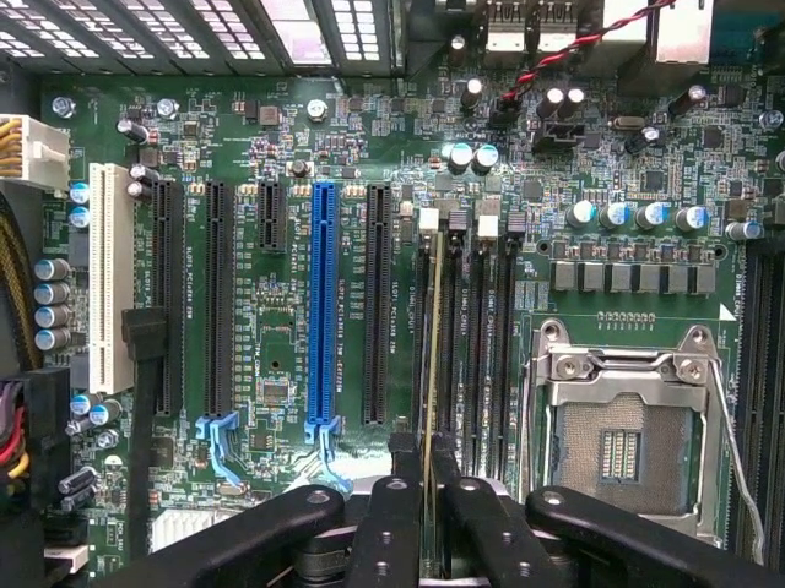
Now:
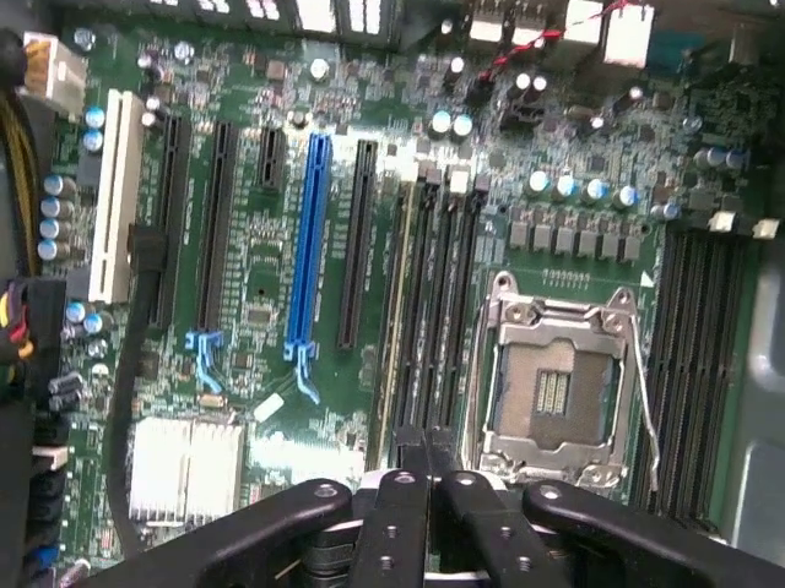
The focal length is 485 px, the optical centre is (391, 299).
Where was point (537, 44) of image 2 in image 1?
[570, 51]
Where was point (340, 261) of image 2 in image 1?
[359, 323]
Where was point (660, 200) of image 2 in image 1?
[737, 216]
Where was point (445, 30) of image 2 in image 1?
[457, 45]
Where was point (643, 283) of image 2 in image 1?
[722, 317]
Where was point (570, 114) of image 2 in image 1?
[616, 126]
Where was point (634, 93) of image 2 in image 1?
[695, 93]
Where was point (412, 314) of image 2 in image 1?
[447, 376]
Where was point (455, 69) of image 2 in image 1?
[473, 89]
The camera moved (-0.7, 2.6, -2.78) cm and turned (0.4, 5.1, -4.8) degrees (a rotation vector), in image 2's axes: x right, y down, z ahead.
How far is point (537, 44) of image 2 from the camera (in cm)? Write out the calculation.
Same point in image 1: (570, 51)
Lens distortion: small
Without the rotation = (570, 51) rotated by (-0.4, -5.1, 4.8) degrees = (541, 76)
Disparity in y = 76 − 44 = 32 px
Pixels from centre = 76 − 299 = -223 px
Depth = (focal length × move down − pixels from centre × move ahead) / disparity = (485 × 2.6 − (-223) × (-2.78)) / 32 = (1261 − 619.94) / 32 = 641.06 / 32 = 20.0 cm
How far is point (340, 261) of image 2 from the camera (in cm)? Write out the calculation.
Same point in image 1: (359, 323)
Lens distortion: small
Without the rotation = (359, 323) rotated by (-0.4, -5.1, 4.8) degrees = (313, 322)
Disparity in y = 322 − 261 = 61 px
Pixels from centre = 322 − 299 = 23 px
Depth = (focal length × move down − pixels from centre × move ahead) / disparity = (485 × 2.6 − 23 × (-2.78)) / 61 = (1261 − (-63.94)) / 61 = 1324.94 / 61 = 21.7 cm
